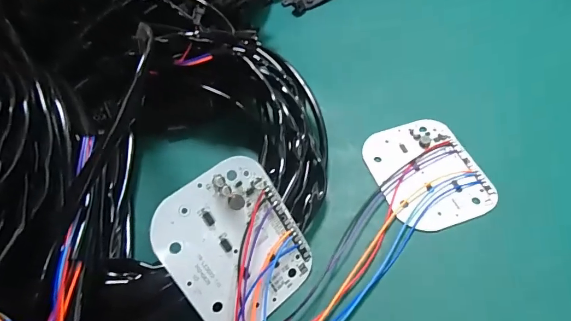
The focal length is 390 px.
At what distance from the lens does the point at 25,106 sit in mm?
264

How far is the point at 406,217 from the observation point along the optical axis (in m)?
0.29

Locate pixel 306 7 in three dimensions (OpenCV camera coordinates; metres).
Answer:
(0.027, -0.190, 0.486)

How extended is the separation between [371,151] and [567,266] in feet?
1.04

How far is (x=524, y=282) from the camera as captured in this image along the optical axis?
1.576 feet

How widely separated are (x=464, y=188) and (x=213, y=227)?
19.9 cm

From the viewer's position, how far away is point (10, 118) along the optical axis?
255 millimetres

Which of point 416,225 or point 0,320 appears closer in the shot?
point 0,320

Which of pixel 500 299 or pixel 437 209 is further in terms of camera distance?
pixel 500 299

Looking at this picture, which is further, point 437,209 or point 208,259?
point 437,209

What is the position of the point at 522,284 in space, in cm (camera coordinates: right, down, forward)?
(30.1, 15.7, 48.1)

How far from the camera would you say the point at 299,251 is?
0.27m

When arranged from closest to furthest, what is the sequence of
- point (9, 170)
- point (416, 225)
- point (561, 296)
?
1. point (9, 170)
2. point (416, 225)
3. point (561, 296)

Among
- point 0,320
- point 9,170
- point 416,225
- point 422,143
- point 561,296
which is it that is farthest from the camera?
point 561,296

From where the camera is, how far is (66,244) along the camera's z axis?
234mm

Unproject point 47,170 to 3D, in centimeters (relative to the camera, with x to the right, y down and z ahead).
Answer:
(-15.8, 0.7, 26.2)

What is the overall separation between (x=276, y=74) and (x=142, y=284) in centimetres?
19.7

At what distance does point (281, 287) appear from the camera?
264 mm

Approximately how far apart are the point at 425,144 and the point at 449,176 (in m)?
0.04

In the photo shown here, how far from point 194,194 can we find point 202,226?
0.02 meters

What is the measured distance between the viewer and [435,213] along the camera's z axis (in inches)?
11.57

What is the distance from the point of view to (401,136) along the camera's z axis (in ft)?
1.13

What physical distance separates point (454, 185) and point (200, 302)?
0.692 feet
